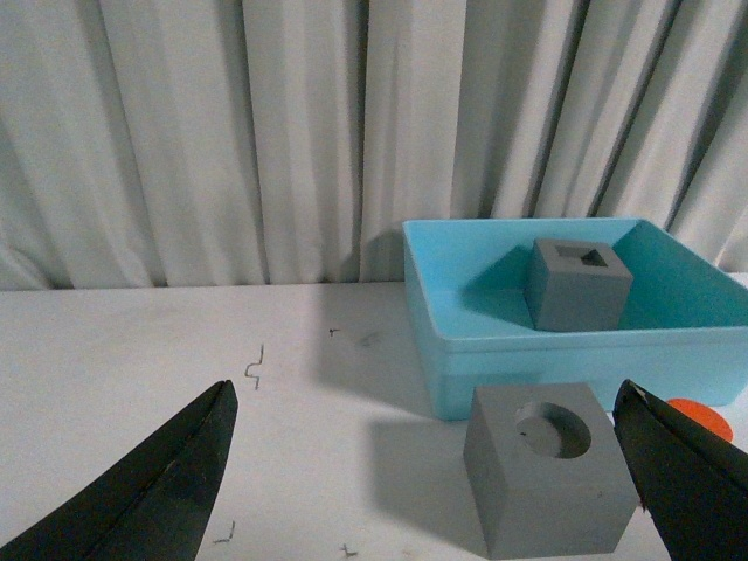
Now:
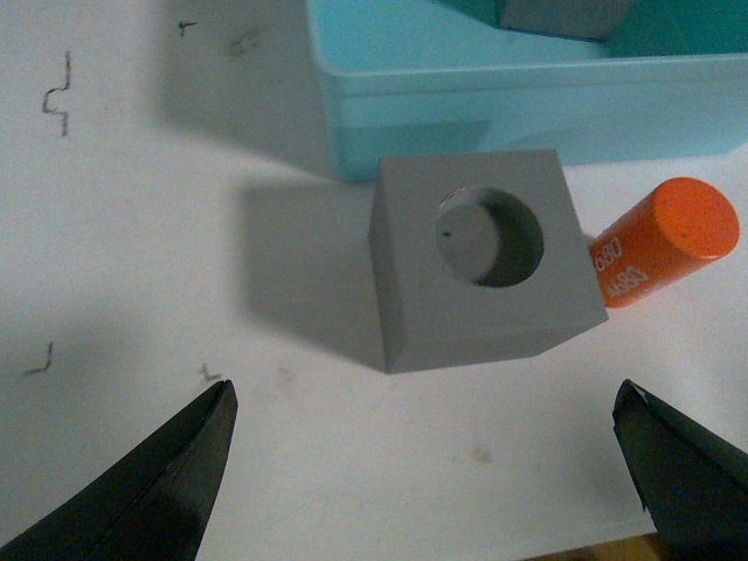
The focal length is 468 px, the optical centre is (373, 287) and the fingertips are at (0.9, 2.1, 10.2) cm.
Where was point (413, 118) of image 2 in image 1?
[492, 369]
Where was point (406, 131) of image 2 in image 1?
[488, 378]
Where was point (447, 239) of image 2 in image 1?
[524, 436]
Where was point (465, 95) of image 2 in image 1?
[526, 353]
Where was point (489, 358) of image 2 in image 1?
[572, 544]
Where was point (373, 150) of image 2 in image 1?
[465, 392]
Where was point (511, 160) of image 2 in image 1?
[558, 388]
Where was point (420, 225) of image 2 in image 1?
[506, 423]
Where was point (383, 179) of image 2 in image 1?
[478, 397]
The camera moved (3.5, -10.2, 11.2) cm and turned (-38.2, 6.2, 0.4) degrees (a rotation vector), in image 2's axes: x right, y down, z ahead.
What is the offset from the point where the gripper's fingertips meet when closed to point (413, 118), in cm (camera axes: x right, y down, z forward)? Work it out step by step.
Match in image 1: (492, 369)
Lens distortion: small
With the camera's turn undone = (492, 369) rotated by (38.2, -6.2, -0.4) degrees = (448, 36)
Parallax in y = 36 - 118 = -82 px
Pixels from centre = 36 - 287 = -251 px
Depth = (focal length * move down - pixels from centre * move ahead) / parallax = (468 * (-10.2) - (-251) * 11.2) / (-82) = (-4773.6 - (-2811.2)) / (-82) = -1962.4 / (-82) = 23.9 cm
Right of the camera = (x - centre x) * depth / focal length = (413 - 373) * 23.9 / 468 = 2.0 cm
Down from the camera = (y - centre y) * depth / focal length = (118 - 287) * 23.9 / 468 = -8.6 cm
From the fingertips = (right, down, depth) - fingertips = (2.0, -8.6, 23.9) - (0.9, 2.1, 10.2) = (1.1, -10.7, 13.7) cm
Between the fingers? no
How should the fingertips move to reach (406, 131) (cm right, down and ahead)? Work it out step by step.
Match in image 1: (488, 378)
Lens distortion: small
With the camera's turn undone = (488, 378) rotated by (38.2, -6.2, -0.4) degrees = (442, 47)
Parallax in y = 47 - 131 = -84 px
Pixels from centre = 47 - 287 = -240 px
Depth = (focal length * move down - pixels from centre * move ahead) / parallax = (468 * (-10.2) - (-240) * 11.2) / (-84) = (-4773.6 - (-2688)) / (-84) = -2085.6 / (-84) = 24.8 cm
Right of the camera = (x - centre x) * depth / focal length = (406 - 373) * 24.8 / 468 = 1.7 cm
Down from the camera = (y - centre y) * depth / focal length = (131 - 287) * 24.8 / 468 = -8.3 cm
From the fingertips = (right, down, depth) - fingertips = (1.7, -8.3, 24.8) - (0.9, 2.1, 10.2) = (0.8, -10.4, 14.6) cm
Between the fingers? no
